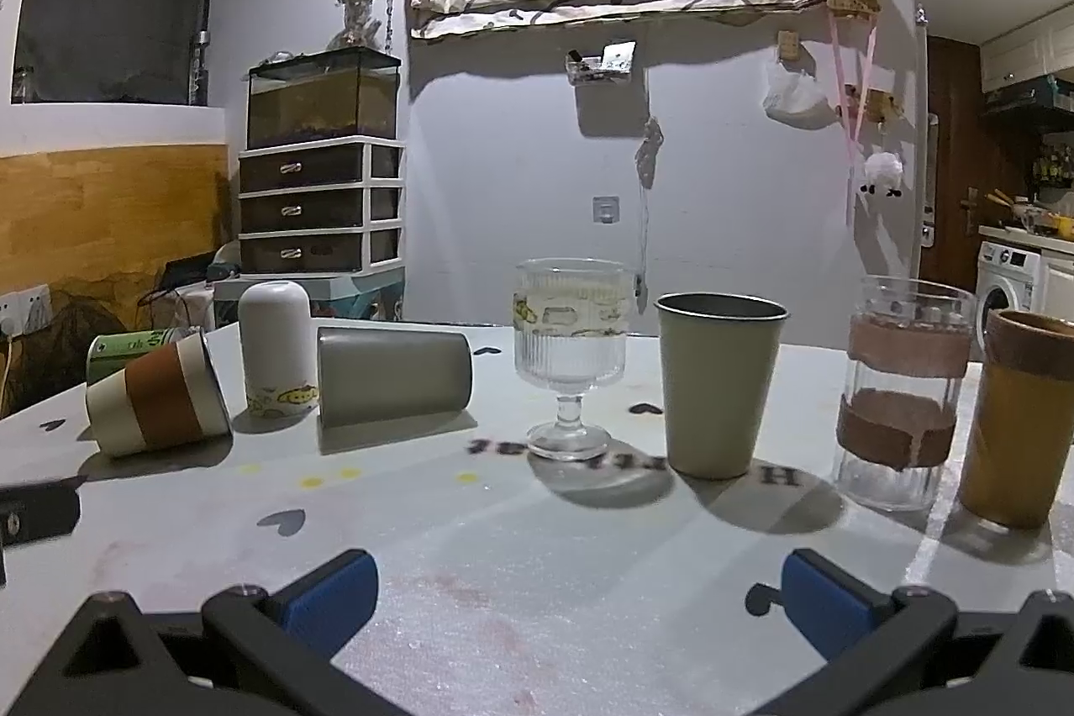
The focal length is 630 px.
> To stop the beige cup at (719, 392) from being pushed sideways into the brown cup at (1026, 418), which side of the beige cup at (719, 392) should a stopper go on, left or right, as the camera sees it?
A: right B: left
A
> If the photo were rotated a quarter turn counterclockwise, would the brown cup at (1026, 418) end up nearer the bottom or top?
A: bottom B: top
B
